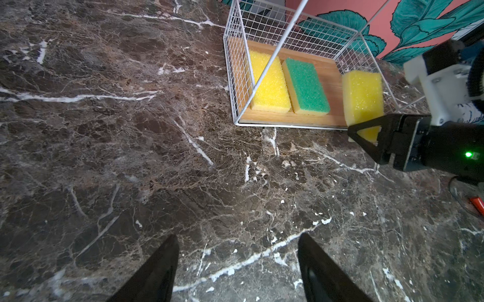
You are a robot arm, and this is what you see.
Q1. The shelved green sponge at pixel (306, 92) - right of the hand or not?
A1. yes

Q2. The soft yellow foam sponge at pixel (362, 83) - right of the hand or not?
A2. yes

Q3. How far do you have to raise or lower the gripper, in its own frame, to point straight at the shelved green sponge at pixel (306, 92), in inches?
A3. Go 1.1 inches up.

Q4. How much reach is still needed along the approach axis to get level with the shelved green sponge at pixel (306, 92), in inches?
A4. About 10.6 inches, forward only.

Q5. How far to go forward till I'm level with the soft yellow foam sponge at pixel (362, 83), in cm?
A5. 24.3 centimetres.

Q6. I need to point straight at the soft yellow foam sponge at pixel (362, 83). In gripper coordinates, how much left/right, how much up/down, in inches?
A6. You'd move 8.7 inches right and 1.8 inches up.

